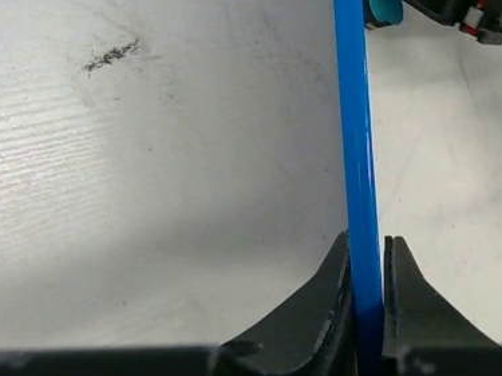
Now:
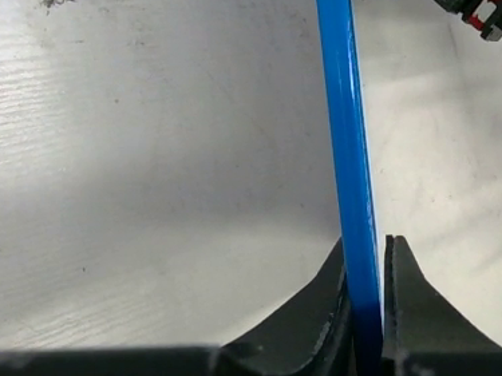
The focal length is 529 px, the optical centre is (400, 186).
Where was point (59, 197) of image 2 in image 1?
[101, 238]
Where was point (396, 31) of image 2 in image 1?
[407, 68]
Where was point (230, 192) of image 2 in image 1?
[256, 227]
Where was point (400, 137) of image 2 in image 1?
[417, 167]
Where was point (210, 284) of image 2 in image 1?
[240, 314]
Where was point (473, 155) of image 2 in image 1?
[491, 181]
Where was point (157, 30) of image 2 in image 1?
[184, 83]
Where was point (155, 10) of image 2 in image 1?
[182, 66]
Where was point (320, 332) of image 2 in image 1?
on the gripper
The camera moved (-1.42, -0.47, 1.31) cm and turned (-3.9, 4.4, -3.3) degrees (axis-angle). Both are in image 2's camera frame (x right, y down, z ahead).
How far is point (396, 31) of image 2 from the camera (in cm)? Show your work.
In image 1: (407, 68)
Lens distortion: small
Corrected for the turn = (407, 68) rotated by (3.9, -4.4, 3.3) degrees = (374, 29)
Shift in x = 374 - 396 = -22 px
Pixels from centre = 374 - 400 = -26 px
Depth = (focal length * move right - pixels from centre * move ahead) / shift = (529 * (-1.42) - (-26) * 1.31) / (-22) = (-751.18 - (-34.06)) / (-22) = -717.12 / (-22) = 32.6 cm
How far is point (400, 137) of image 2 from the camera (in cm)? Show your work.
In image 1: (417, 167)
Lens distortion: small
Corrected for the turn = (417, 167) rotated by (3.9, -4.4, 3.3) degrees = (378, 131)
Shift in x = 378 - 400 = -22 px
Pixels from centre = 378 - 400 = -22 px
Depth = (focal length * move right - pixels from centre * move ahead) / shift = (529 * (-1.42) - (-22) * 1.31) / (-22) = (-751.18 - (-28.82)) / (-22) = -722.36 / (-22) = 32.8 cm
